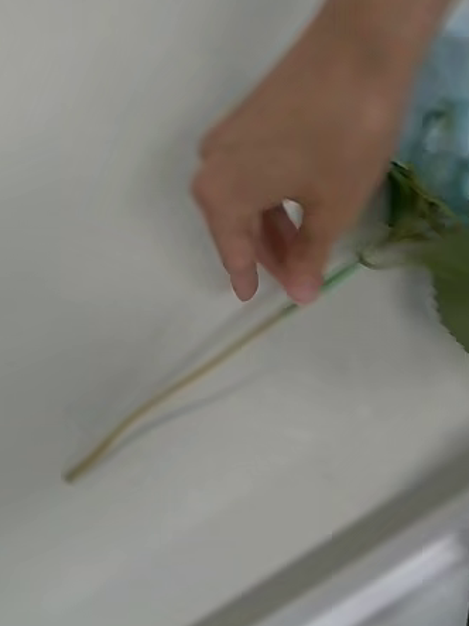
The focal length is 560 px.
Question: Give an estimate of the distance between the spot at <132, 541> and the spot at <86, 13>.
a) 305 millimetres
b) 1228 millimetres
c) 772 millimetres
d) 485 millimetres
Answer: a

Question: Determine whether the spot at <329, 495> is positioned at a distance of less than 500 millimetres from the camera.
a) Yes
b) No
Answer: a

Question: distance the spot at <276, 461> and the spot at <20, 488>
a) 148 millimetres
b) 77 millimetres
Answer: a

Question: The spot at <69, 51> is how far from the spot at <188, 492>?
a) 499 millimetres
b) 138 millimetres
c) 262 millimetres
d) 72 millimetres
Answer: c

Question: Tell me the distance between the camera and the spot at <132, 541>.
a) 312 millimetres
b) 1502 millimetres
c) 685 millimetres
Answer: a

